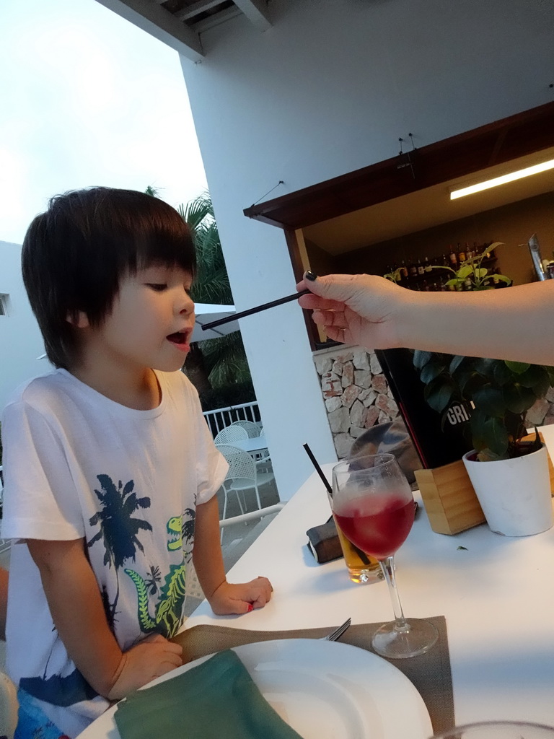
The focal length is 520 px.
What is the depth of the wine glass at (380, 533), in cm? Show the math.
Edges: (363, 456), (410, 657)
True span ≈ 27.1 cm
Apparent span = √((410 − 363)² + (657 − 456)²) = 206 px
Depth = focal length × true span ÷ apparent span = 520 × 27.1 ÷ 206 = 68.4 cm
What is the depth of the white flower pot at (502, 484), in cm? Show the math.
Edges: (505, 459), (515, 537)
True span ≈ 12.3 cm
Apparent span = √((515 − 505)² + (537 − 459)²) = 79 px
Depth = focal length × true span ÷ apparent span = 520 × 12.3 ÷ 79 = 81.0 cm
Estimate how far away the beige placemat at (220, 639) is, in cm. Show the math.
Edges: (184, 663), (448, 654)
True span ≈ 30.8 cm
Apparent span = √((448 − 184)² + (663 − 654)²) = 264 px
Depth = focal length × true span ÷ apparent span = 520 × 30.8 ÷ 264 = 60.7 cm
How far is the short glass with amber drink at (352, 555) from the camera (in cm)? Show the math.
Edges: (336, 523), (357, 583)
True span ≈ 10.1 cm
Apparent span = √((357 − 336)² + (583 − 523)²) = 64 px
Depth = focal length × true span ÷ apparent span = 520 × 10.1 ÷ 64 = 82.1 cm
